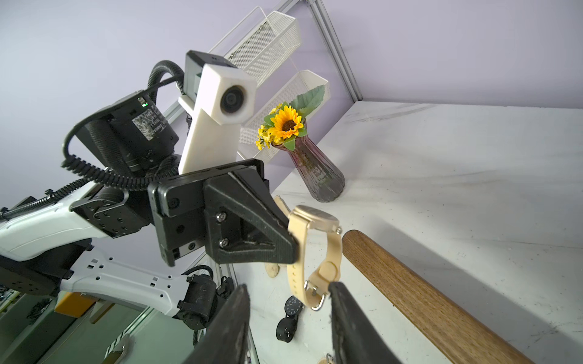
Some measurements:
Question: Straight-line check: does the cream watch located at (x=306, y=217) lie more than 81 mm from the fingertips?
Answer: nope

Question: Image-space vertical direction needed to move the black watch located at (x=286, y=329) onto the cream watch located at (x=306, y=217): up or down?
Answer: up

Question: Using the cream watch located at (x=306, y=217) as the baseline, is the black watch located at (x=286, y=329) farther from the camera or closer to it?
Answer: farther

